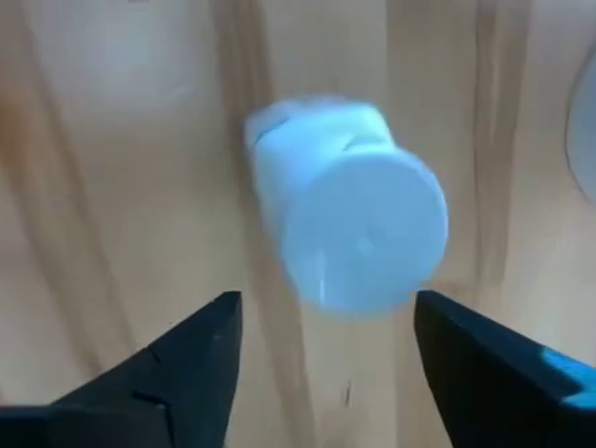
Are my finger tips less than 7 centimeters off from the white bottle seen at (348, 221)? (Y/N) Y
